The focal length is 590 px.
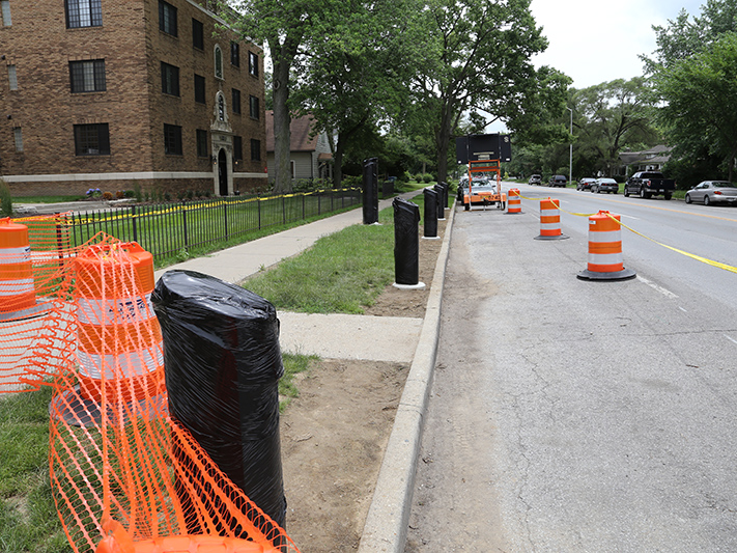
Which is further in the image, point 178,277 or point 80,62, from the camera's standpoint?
point 80,62

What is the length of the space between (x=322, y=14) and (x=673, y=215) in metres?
16.2

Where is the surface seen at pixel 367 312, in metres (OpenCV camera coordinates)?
(-0.01, 0.46, 7.47)

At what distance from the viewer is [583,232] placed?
16.7 metres

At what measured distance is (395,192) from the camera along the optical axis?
47.1 metres

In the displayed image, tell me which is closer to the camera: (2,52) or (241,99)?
(2,52)

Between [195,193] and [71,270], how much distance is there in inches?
1004

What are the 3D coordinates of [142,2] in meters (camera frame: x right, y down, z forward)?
(-10.12, -12.25, 26.61)

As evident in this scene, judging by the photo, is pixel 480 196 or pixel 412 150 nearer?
pixel 480 196

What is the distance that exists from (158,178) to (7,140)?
26.6 feet

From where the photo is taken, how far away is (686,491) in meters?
3.41

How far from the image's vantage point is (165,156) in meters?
28.9

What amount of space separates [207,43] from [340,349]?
105 feet

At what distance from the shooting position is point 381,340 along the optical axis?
6249 mm

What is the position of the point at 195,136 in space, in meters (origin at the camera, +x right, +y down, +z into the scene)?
(-9.28, -7.50, 31.84)

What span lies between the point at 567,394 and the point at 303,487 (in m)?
2.58

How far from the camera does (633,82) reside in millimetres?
79595

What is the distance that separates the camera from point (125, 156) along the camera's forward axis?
2778 cm

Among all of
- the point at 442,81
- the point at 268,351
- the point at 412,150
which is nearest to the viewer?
the point at 268,351

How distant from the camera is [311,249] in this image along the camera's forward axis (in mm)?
12364

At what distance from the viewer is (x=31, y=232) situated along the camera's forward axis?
13.9 m

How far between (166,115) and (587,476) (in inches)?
1149

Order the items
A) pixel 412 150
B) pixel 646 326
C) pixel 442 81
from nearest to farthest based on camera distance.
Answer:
pixel 646 326 → pixel 442 81 → pixel 412 150
